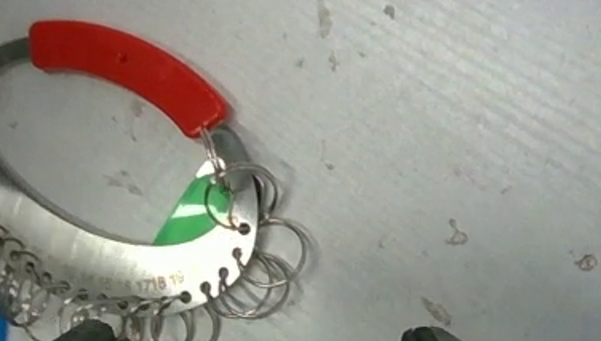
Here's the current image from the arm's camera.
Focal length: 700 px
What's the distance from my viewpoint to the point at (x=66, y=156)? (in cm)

25.1 cm

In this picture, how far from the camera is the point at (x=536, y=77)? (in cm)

20.6 cm

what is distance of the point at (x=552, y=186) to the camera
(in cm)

20.4 cm

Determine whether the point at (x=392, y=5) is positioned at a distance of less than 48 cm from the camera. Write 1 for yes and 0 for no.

1

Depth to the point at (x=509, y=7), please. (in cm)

21.0 cm

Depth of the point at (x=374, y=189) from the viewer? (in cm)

21.8 cm

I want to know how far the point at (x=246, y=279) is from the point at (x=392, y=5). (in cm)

9.7 cm

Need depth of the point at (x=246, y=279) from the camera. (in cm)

22.8 cm

